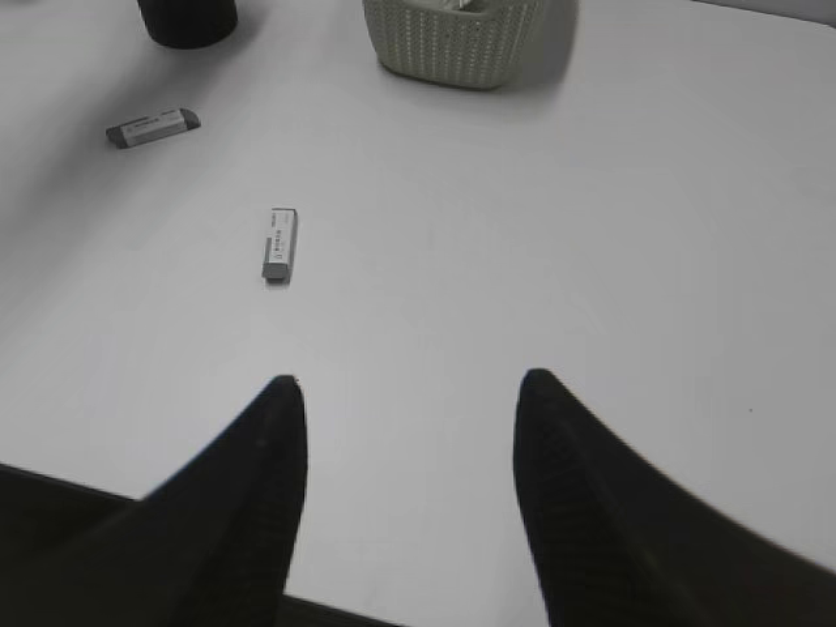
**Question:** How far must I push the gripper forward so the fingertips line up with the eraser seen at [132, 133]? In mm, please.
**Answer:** About 372 millimetres

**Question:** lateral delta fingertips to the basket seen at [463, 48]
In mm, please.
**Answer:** Right: 44 millimetres

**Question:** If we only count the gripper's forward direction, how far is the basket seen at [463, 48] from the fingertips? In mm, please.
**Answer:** About 412 millimetres

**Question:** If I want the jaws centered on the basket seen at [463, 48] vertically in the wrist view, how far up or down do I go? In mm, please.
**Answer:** Up: 38 millimetres

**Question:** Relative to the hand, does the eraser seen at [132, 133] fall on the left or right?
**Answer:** Left

